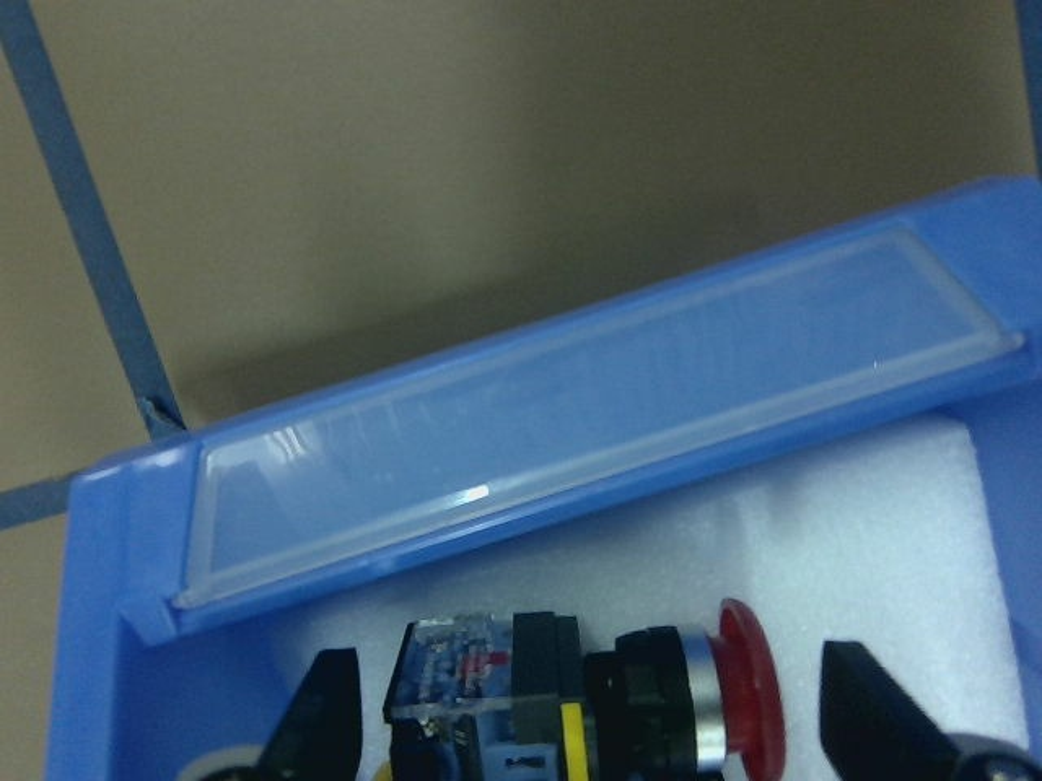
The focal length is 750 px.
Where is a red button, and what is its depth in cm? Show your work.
Location: (739, 710)
Edge pixels: (722, 694), (778, 685)
Size in pixels = sqrt((778 - 722)**2 + (694 - 685)**2) = 57 px
Physical size ~ 1.1 cm
Distance from the camera = focal length * physical size / size in pixels = 750 * 1.1 / 57 = 14.5 cm
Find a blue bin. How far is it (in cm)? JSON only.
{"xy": [96, 650], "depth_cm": 13.1}
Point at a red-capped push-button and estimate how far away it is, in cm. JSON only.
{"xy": [652, 716], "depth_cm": 14.7}
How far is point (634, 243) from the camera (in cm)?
19.1
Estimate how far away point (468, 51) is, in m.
0.180
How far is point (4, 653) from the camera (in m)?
0.205
